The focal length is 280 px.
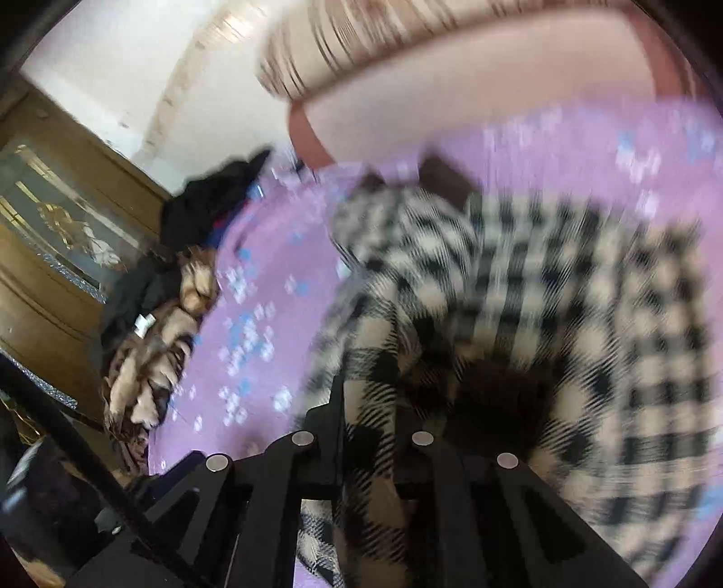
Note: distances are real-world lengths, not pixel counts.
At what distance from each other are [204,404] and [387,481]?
390 mm

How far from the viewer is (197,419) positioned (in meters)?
0.35

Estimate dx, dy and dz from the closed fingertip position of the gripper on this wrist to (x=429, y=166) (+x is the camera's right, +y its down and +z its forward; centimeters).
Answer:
(6.9, -17.7, 10.9)

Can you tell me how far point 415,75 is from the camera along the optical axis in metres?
0.29

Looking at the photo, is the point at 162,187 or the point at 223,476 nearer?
the point at 223,476

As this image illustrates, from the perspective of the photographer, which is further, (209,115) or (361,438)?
(209,115)

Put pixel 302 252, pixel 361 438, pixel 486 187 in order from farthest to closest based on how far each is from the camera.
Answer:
pixel 302 252 > pixel 486 187 > pixel 361 438

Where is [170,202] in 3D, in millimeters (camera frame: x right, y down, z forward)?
(-583, -339, 673)

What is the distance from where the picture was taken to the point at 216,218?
0.67 meters

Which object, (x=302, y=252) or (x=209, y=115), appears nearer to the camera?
(x=302, y=252)

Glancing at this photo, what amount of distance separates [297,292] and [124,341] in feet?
1.37

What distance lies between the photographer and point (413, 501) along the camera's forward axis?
2.57 inches

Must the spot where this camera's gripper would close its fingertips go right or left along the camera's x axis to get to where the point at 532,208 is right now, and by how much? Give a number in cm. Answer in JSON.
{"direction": "right", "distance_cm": 13.5}

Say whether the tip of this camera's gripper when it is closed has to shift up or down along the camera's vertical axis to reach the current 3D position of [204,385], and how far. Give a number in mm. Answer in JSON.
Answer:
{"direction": "down", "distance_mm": 83}

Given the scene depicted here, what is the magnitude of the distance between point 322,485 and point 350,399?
0.112 ft

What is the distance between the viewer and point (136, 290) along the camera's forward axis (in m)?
0.46

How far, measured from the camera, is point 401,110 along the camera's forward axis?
13.55 inches

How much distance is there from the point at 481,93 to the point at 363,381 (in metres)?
0.41

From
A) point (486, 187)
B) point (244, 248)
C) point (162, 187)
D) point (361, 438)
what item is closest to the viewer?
point (361, 438)

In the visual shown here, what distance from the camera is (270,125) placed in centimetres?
70.3

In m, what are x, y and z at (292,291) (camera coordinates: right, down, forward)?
(-0.085, -0.025, 0.357)

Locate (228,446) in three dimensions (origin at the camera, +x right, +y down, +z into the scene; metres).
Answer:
(-0.155, 0.163, 0.281)

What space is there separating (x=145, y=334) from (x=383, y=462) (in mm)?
531

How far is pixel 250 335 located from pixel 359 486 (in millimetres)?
337

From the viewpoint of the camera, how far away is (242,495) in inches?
2.37

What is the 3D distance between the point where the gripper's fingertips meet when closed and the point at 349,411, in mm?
41

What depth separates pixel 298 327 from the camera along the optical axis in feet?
1.02
